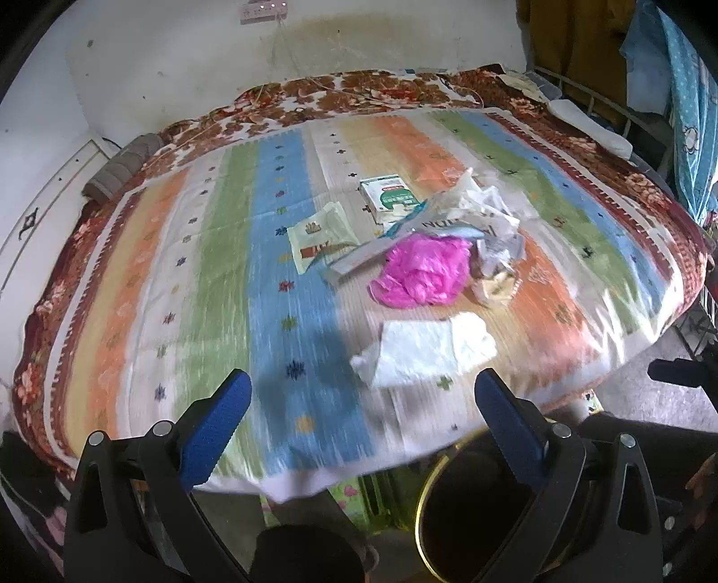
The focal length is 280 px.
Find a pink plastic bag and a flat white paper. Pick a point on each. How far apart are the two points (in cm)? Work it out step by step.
Pink plastic bag: pixel (422, 270), depth ≈ 26.8 cm
Flat white paper: pixel (426, 345), depth ≈ 26.4 cm
Offset in the image plane ≈ 7.4 cm
Depth offset = 26.8 − 26.4 = 0.4 cm
Straight-line distance = √(offset in the image plane² + depth offset²) = √(7.4² + 0.4²) = 7.4 cm
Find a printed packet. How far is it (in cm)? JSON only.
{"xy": [321, 235], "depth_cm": 32.5}
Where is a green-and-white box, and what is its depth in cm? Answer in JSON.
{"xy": [388, 197], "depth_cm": 40.5}
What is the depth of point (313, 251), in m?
0.34
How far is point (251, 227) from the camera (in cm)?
43.1
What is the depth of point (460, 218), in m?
0.28
